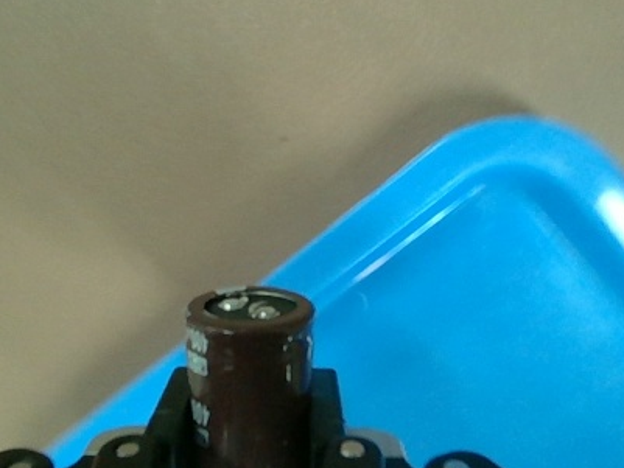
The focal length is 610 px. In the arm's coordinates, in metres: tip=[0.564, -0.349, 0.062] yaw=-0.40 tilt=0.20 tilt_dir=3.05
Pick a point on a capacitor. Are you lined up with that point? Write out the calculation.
Capacitor: at (249, 392)
Spot straight below the gripper: (253, 424)
Offset right in the image ≈ 0.007 m
Offset up in the image ≈ 0.026 m
Image right, in the arm's axes = (cos(yaw), sin(yaw)) = (cos(-0.40), sin(-0.40)) = (0.921, -0.389)
Image up, in the arm's axes = (-sin(yaw), cos(yaw)) = (0.389, 0.921)
Move = offset right × image right + offset up × image up = 0.007 × (0.921, -0.389) + 0.026 × (0.389, 0.921) = (0.017, 0.021) m
Target = tip + move = (0.564, -0.349) + (0.017, 0.021) = (0.581, -0.328) m
Length of the move = √(0.017² + 0.021²) = 0.027 m
Lined up (within 0.02 m)? 0.027 ≥ 0.02, so no
